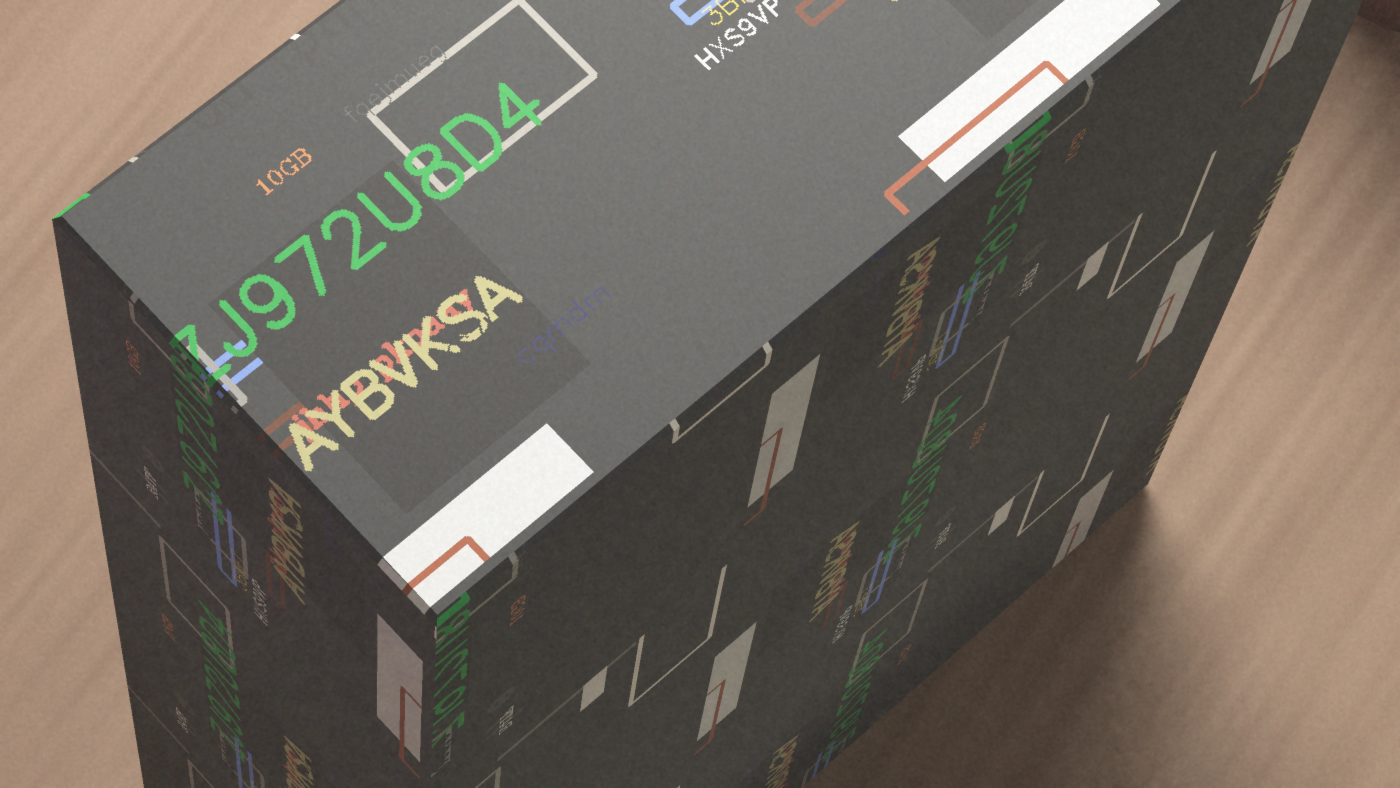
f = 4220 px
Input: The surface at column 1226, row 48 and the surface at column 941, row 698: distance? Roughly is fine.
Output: 19 centimetres
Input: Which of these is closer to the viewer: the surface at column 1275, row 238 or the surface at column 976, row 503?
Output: the surface at column 976, row 503
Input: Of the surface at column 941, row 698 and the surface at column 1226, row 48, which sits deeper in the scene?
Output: the surface at column 941, row 698
